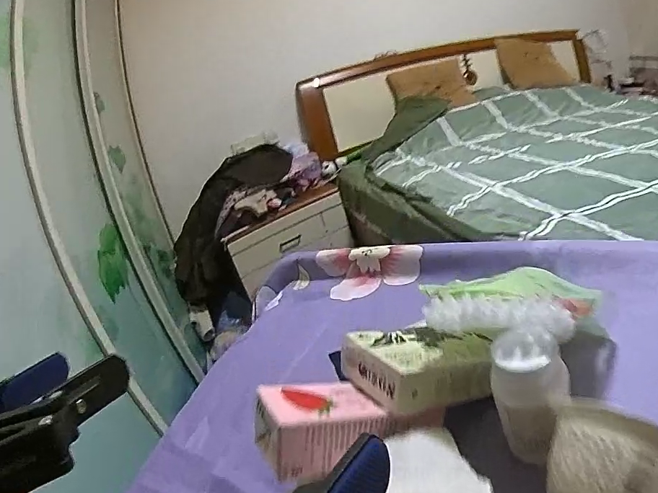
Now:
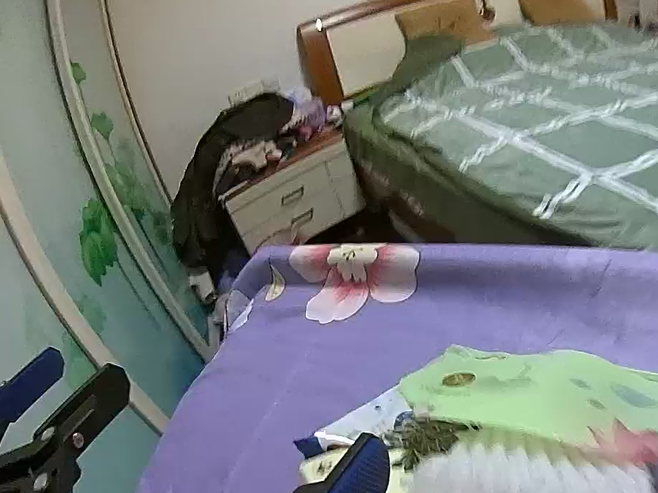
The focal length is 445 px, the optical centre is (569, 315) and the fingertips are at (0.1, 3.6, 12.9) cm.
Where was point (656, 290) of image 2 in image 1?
[596, 262]
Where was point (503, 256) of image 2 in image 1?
[485, 247]
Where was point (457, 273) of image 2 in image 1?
[451, 260]
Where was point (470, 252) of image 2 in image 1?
[460, 246]
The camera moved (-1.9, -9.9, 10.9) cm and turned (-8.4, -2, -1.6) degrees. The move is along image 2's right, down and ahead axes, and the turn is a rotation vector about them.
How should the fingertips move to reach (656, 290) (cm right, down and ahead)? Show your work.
In image 1: (596, 262)
Lens distortion: small
Corrected for the turn = (596, 262) rotated by (8.4, 2, 1.6) degrees = (615, 195)
Parallax in y = 195 - 290 = -95 px
Pixels from centre = 195 - 315 = -120 px
Depth = (focal length * move down - pixels from centre * move ahead) / parallax = (445 * (-9.9) - (-120) * 10.9) / (-95) = (-4405.5 - (-1308)) / (-95) = -3097.5 / (-95) = 32.6 cm
Right of the camera = (x - centre x) * depth / focal length = (656 - 569) * 32.6 / 445 = 6.4 cm
Down from the camera = (y - centre y) * depth / focal length = (290 - 315) * 32.6 / 445 = -1.8 cm
From the fingertips = (right, down, depth) - fingertips = (6.4, -1.8, 32.6) - (0.1, 3.6, 12.9) = (6.3, -5.4, 19.7) cm
Would the fingertips close on that exact spot? no
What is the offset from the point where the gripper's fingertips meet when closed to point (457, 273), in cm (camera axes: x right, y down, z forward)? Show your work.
In image 1: (451, 260)
Lens distortion: small
Corrected for the turn = (451, 260) rotated by (8.4, 2, 1.6) degrees = (467, 190)
Parallax in y = 190 - 273 = -83 px
Pixels from centre = 190 - 315 = -125 px
Depth = (focal length * move down - pixels from centre * move ahead) / parallax = (445 * (-9.9) - (-125) * 10.9) / (-83) = (-4405.5 - (-1362.5)) / (-83) = -3043 / (-83) = 36.7 cm
Right of the camera ~ -9.5 cm
Down from the camera ~ -3.5 cm
From the fingertips = (right, down, depth) - fingertips = (-9.5, -3.5, 36.7) - (0.1, 3.6, 12.9) = (-9.6, -7.1, 23.8) cm
Would the fingertips close on that exact spot? no
